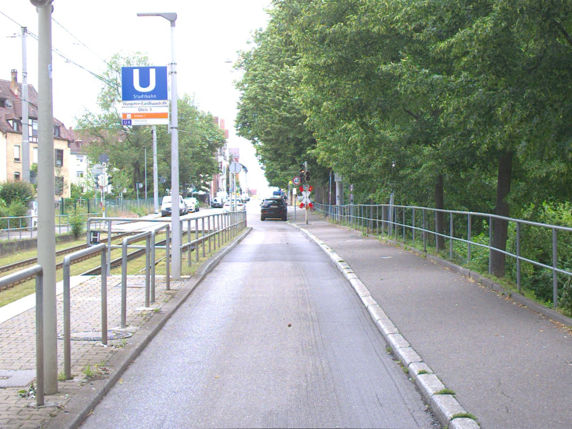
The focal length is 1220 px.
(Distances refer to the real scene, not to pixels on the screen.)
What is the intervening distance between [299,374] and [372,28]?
11.5m

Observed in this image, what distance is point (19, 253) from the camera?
4390 cm

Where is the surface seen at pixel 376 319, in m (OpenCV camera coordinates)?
(1.07, 1.23, 14.45)

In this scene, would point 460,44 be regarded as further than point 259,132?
No

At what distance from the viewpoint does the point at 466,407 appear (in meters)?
8.51

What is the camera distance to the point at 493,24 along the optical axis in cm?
1437

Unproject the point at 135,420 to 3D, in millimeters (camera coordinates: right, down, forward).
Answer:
(-1015, 1376, 8259)

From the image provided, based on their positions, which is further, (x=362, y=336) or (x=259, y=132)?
(x=259, y=132)

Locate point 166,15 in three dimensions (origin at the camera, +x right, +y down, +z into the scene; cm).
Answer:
(-185, -305, 1893)

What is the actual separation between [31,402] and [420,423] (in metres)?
2.70

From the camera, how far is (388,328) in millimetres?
13218

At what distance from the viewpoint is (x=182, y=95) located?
1885 cm

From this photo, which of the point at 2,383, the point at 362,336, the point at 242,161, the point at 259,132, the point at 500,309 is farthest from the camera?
the point at 259,132

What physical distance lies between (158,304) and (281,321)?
1514mm

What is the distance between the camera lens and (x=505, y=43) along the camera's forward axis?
13.4m

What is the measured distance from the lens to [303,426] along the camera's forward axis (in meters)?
8.13

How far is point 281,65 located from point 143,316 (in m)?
51.5

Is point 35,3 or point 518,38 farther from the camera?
point 518,38

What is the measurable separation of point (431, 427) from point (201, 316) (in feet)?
22.1

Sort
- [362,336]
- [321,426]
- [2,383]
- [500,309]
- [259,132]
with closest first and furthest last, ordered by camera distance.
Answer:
[321,426], [2,383], [362,336], [500,309], [259,132]

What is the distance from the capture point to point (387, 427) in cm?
815

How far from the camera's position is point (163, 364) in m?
10.7

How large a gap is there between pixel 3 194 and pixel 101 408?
45369mm
